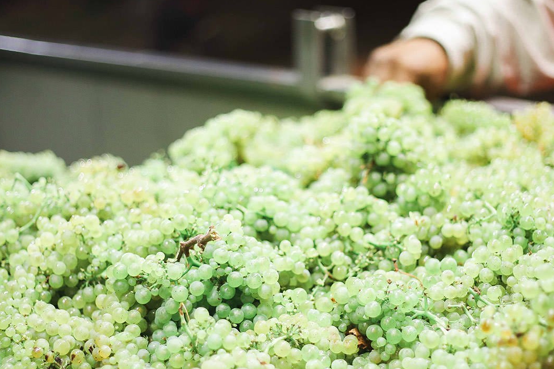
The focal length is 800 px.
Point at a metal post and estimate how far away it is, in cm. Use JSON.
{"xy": [322, 45], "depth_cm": 105.3}
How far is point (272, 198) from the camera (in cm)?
64.2
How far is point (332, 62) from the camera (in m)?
1.069
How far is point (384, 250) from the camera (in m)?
0.643
